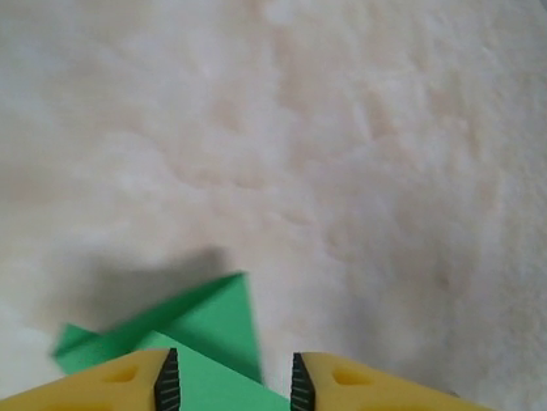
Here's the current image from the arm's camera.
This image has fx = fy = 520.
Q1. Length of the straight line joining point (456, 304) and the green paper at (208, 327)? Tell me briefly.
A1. approx 10.7 inches

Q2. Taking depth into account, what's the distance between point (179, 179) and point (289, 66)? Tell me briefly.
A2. ~3.7 inches

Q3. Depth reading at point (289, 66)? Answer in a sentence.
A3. The depth is 10.1 inches.

